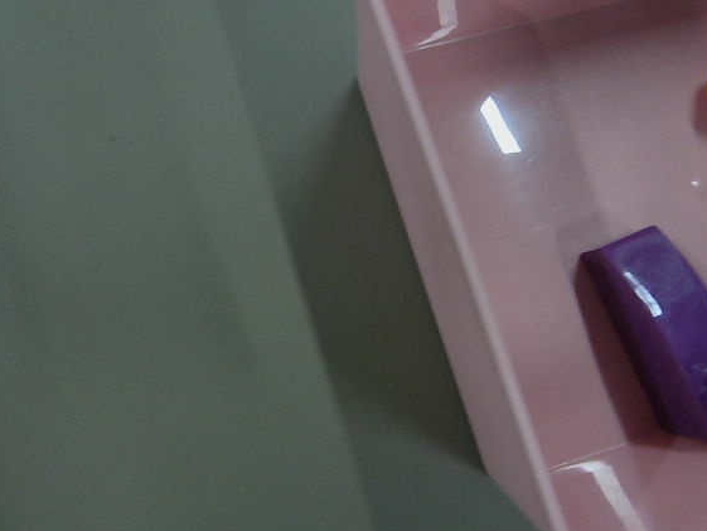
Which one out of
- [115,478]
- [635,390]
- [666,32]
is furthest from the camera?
[666,32]

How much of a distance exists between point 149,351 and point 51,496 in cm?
8.0

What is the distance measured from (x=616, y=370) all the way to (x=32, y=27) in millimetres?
344

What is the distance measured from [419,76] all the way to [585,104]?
89 millimetres

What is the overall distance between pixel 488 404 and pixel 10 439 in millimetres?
220

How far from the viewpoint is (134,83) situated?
0.983 feet

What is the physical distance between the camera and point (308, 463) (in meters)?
0.278

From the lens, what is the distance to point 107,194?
29.0 cm

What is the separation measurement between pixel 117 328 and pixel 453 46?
224 mm

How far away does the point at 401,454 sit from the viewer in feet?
0.923

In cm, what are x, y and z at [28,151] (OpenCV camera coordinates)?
(-16.3, -5.7, 29.1)

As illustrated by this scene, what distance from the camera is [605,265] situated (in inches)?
10.92

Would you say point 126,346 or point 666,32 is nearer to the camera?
point 126,346

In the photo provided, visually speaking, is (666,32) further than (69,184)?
Yes

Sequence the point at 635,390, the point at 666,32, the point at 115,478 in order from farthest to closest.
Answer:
the point at 666,32
the point at 635,390
the point at 115,478

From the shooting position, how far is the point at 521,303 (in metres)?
0.294

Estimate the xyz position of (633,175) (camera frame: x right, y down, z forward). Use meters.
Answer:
(0.145, -0.046, 0.308)

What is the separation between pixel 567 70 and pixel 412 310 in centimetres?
15.3

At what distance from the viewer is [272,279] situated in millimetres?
290

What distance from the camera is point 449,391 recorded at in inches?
11.30

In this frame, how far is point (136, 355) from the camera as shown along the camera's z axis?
0.919 ft

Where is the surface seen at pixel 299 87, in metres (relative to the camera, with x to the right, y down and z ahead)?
(-0.028, -0.092, 0.305)

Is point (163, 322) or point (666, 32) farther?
point (666, 32)
